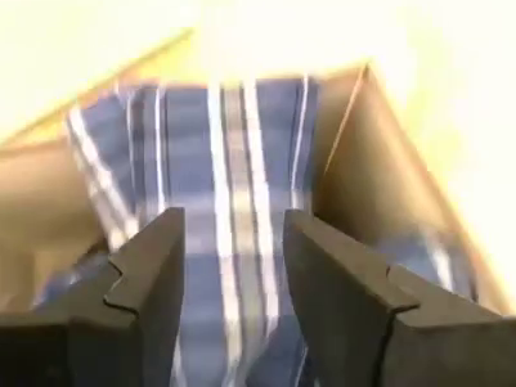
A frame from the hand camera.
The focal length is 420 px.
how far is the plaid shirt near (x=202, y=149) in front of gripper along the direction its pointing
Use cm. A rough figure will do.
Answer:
12
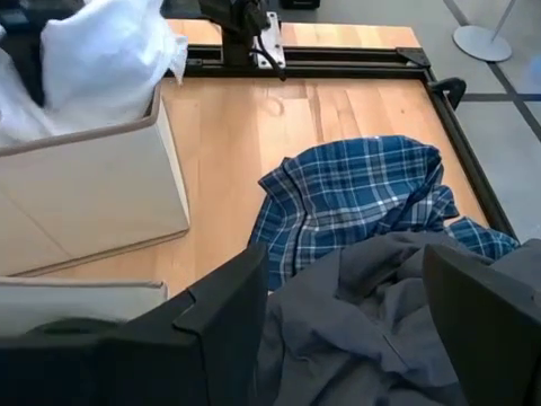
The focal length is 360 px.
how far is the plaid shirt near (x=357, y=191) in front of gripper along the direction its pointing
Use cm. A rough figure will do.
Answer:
31
